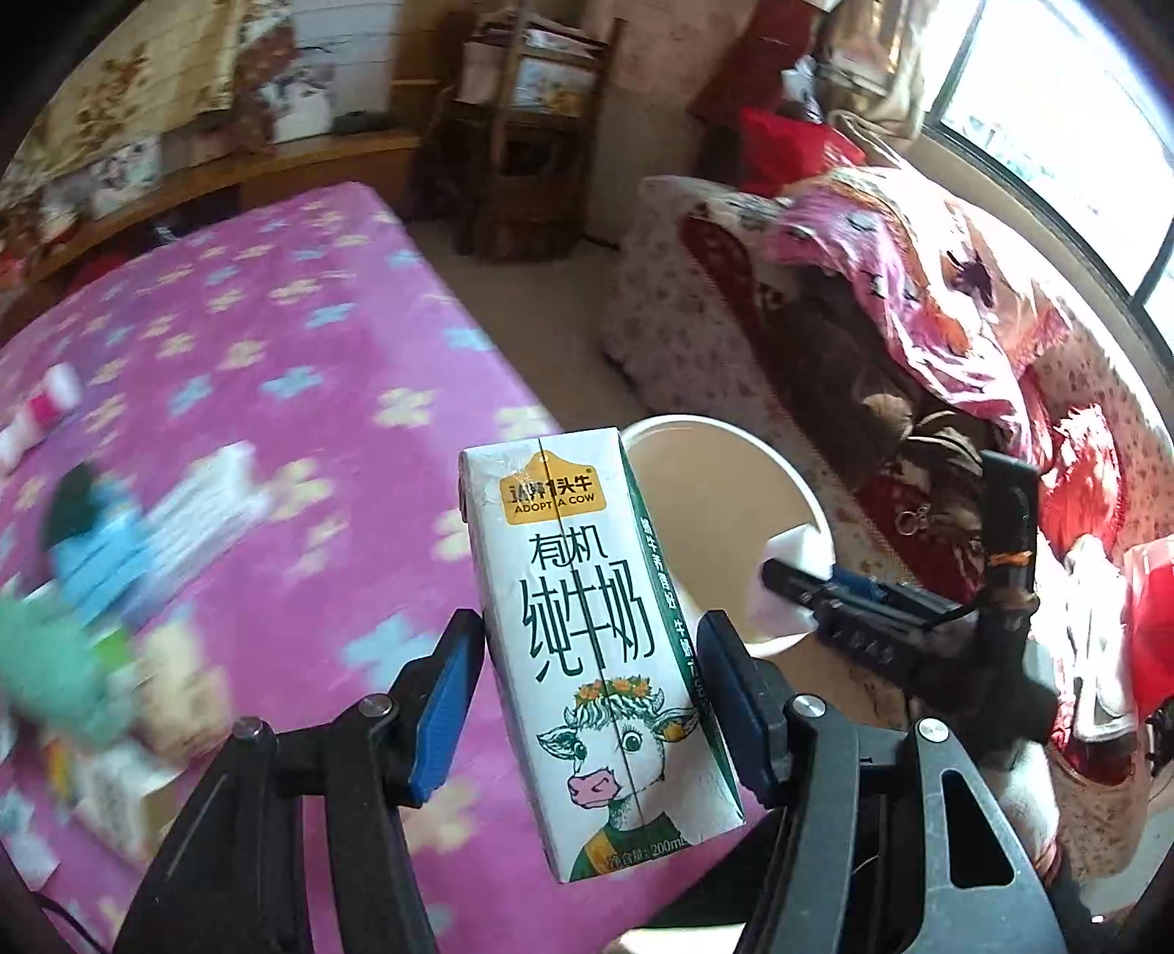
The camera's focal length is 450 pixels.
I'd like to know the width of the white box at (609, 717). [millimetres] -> Roughly 46 millimetres.
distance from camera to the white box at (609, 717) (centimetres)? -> Roughly 9.3 centimetres.
